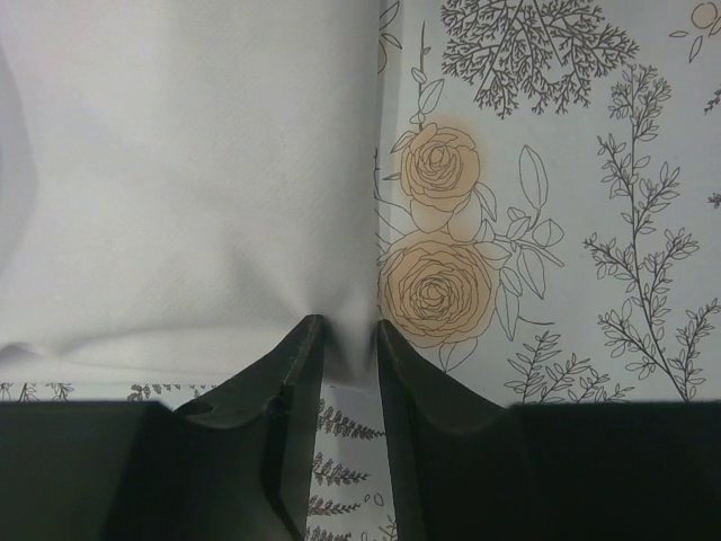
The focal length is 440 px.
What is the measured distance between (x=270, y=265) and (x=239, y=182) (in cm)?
3.0

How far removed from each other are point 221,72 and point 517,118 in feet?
0.32

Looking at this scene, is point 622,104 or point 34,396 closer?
point 622,104

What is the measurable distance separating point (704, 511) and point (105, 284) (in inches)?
6.74

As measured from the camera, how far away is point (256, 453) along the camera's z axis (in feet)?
0.16

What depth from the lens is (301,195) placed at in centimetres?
15.0

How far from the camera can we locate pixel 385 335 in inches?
4.82

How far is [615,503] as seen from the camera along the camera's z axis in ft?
0.10

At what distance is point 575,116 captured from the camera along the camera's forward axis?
0.456 ft

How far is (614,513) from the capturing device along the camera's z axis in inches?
1.13

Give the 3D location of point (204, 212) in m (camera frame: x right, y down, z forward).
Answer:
(-0.051, -0.022, 0.153)

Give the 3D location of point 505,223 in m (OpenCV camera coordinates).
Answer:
(0.051, -0.017, 0.145)

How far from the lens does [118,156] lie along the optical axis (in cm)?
15.3

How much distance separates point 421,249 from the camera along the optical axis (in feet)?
0.49

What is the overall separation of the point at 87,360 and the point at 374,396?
4.21 inches

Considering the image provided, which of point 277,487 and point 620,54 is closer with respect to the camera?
point 277,487

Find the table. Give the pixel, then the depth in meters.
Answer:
[586,225], 0.143 meters
